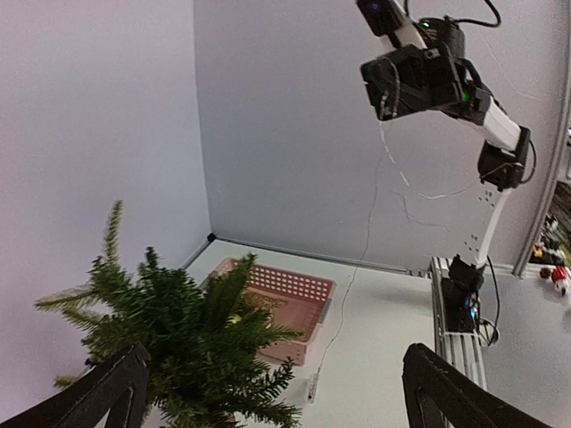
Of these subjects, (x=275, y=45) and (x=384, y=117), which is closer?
(x=384, y=117)

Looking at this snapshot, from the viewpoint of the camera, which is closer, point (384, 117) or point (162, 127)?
point (384, 117)

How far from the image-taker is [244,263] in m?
0.328

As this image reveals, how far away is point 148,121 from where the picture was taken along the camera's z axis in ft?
2.275

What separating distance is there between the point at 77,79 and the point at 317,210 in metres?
0.713

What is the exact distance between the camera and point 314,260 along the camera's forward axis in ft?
2.981

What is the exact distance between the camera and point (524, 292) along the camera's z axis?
67.4 cm

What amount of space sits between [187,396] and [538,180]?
937mm

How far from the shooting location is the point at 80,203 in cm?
53.2

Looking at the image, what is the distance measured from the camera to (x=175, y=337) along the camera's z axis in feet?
0.860

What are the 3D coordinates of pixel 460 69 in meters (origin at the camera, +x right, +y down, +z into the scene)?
(0.244, -0.187, 0.324)

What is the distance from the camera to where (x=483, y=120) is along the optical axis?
35.5cm

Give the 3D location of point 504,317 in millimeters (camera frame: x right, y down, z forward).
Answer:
(595, 284, 606)

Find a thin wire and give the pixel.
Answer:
(368, 234)

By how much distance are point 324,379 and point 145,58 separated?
828mm

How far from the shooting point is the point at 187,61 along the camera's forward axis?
789 millimetres

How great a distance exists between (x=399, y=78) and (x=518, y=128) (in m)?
0.378
